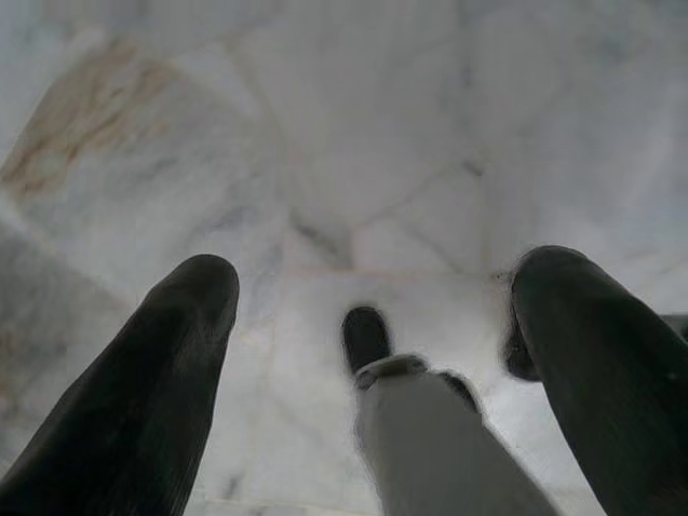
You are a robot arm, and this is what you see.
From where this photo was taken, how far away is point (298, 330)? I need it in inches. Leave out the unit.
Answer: 25.1
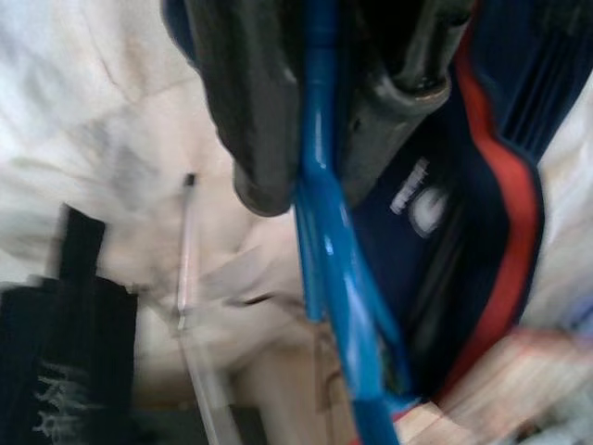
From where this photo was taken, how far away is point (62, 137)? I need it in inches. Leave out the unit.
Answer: 32.2
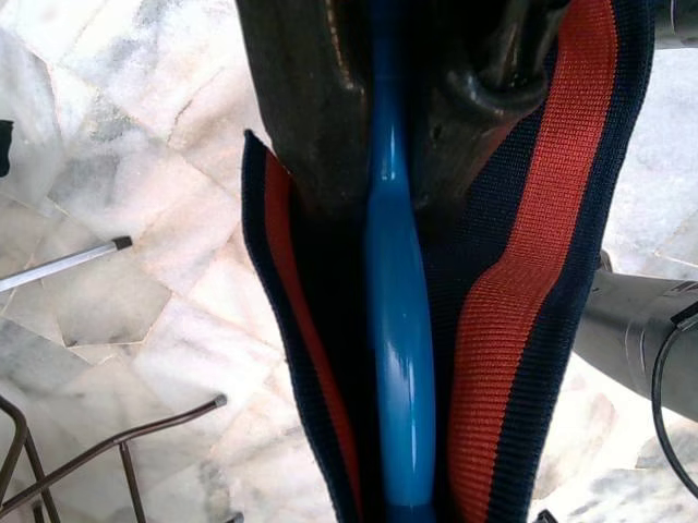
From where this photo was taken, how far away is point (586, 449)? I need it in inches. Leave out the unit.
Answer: 39.7
